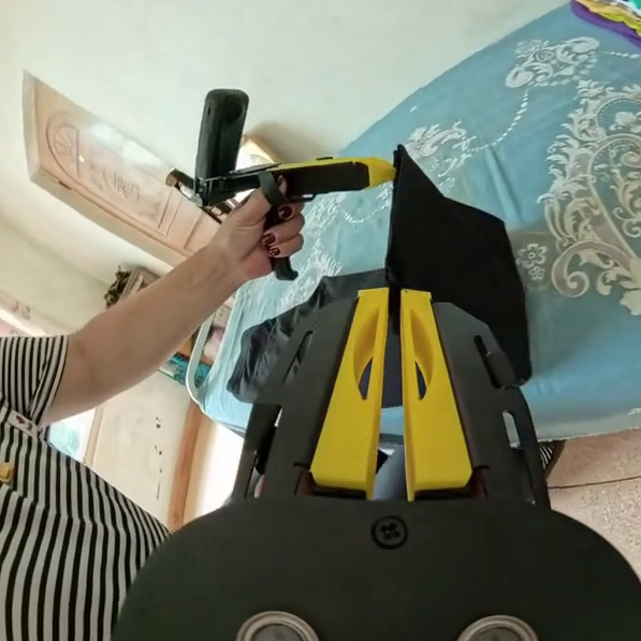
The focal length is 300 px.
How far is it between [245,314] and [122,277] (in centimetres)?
140.9

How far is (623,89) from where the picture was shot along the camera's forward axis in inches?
6.56

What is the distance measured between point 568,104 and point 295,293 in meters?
0.595

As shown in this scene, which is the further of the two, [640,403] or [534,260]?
[534,260]

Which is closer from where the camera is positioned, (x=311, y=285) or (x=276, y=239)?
(x=276, y=239)

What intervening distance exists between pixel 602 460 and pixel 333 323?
2.405 feet

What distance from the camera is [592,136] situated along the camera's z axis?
20.2 centimetres

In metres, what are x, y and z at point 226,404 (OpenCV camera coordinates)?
(-0.241, 0.206, 0.735)

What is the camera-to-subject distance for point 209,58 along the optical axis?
0.629 meters

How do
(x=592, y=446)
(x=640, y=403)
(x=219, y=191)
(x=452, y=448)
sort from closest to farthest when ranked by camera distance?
(x=452, y=448) < (x=640, y=403) < (x=219, y=191) < (x=592, y=446)

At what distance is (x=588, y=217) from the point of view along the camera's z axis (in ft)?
0.629

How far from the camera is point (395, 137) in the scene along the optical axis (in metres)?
0.567

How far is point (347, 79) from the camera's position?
2.052ft

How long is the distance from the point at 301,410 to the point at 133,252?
1.986 meters

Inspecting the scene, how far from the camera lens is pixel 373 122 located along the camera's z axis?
724 millimetres

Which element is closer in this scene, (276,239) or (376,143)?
(276,239)

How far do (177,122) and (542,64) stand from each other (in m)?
1.049

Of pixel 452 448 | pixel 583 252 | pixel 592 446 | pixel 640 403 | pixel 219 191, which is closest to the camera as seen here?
pixel 452 448

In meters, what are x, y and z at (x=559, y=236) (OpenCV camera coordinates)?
(0.221, -0.078, 0.214)

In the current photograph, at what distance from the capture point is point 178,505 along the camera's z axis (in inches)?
82.78

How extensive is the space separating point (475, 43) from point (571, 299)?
671 mm

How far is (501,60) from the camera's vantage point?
373mm

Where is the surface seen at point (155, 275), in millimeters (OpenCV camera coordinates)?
(-1082, -271, 1826)
